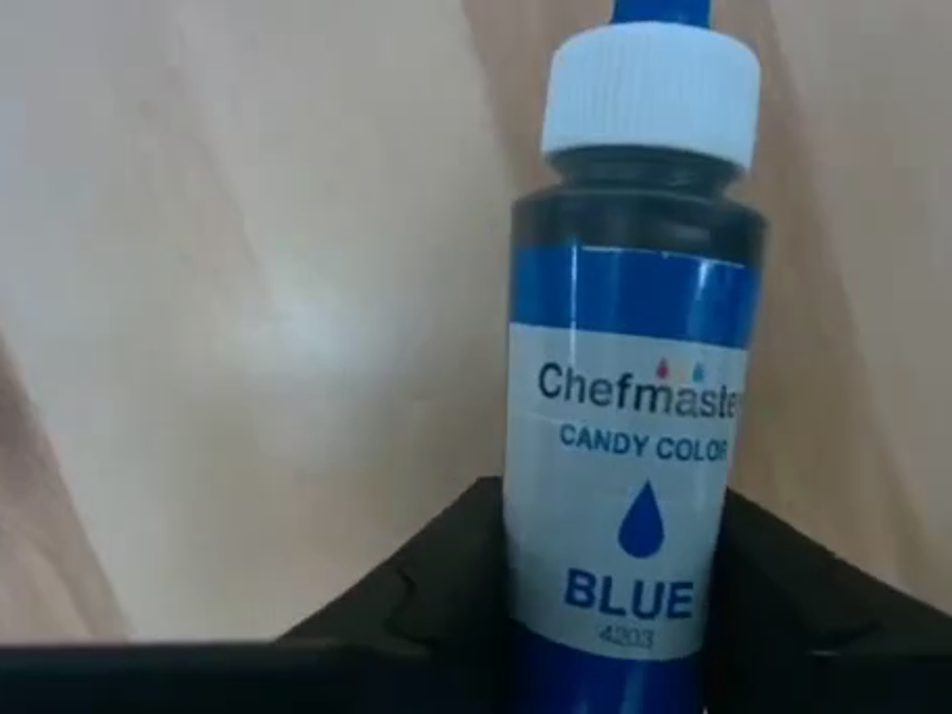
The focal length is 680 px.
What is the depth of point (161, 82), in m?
0.106
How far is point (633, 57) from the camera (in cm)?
7.3
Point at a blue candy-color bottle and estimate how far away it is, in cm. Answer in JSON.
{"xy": [635, 243], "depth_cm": 7.2}
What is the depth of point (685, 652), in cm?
8.0
